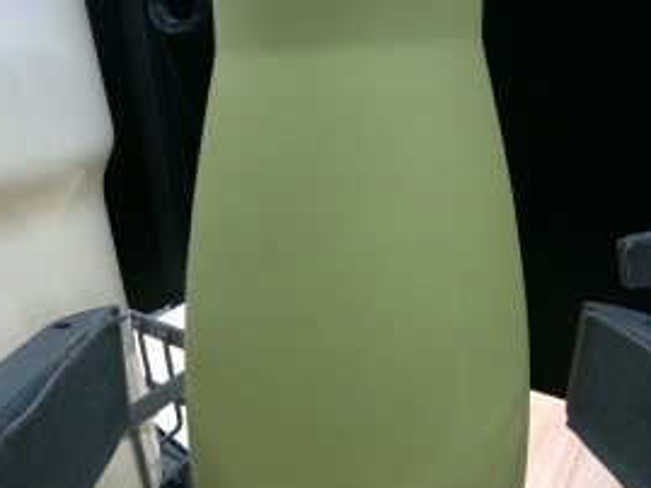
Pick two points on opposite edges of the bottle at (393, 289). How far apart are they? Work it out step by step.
Physical size: about 5.4 cm
Opposite edges: (187, 289), (523, 289)
Size in pixels = 523 - 187 = 336 px
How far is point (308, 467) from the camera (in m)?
0.080
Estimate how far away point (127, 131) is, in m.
1.310
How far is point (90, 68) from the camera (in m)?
0.153
